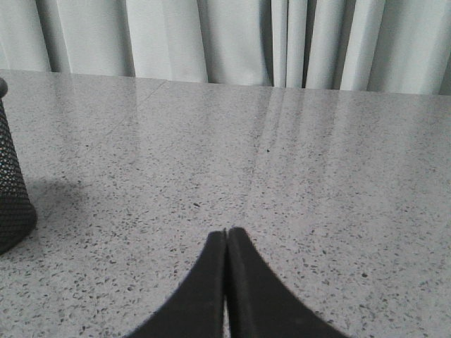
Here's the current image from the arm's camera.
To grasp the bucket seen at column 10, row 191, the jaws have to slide left.
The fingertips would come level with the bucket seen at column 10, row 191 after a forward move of 4.0 in.
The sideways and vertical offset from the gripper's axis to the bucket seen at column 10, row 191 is 5.4 in left and 0.9 in down.
